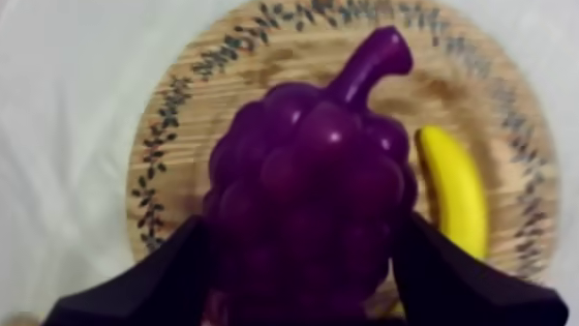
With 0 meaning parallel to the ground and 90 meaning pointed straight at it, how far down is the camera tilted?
Roughly 81 degrees

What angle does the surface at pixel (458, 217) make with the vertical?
Roughly 68 degrees

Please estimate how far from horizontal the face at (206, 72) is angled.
Roughly 8 degrees

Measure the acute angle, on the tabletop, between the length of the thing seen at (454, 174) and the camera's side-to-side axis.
Roughly 77 degrees

